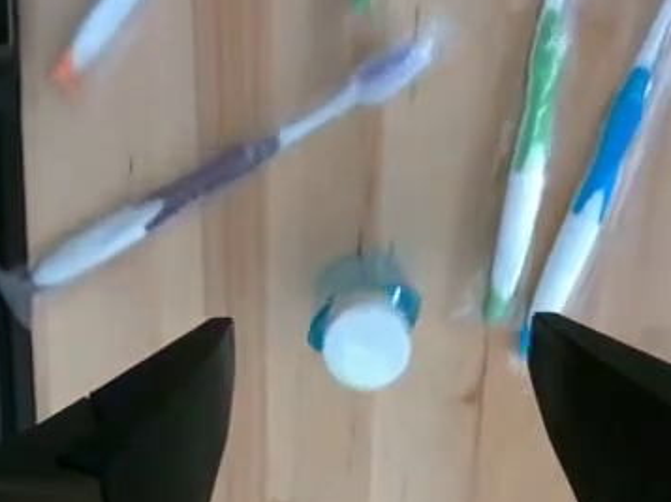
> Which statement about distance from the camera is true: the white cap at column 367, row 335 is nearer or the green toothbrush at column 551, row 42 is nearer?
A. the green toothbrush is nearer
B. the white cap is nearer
B
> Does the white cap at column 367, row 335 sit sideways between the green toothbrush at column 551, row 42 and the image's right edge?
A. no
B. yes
A
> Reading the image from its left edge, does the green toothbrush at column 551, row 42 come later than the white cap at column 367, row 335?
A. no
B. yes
B
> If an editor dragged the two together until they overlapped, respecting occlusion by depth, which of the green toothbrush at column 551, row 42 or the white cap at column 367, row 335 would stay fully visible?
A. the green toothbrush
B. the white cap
B
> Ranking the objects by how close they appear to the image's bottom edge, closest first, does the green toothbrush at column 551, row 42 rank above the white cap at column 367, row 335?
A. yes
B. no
B
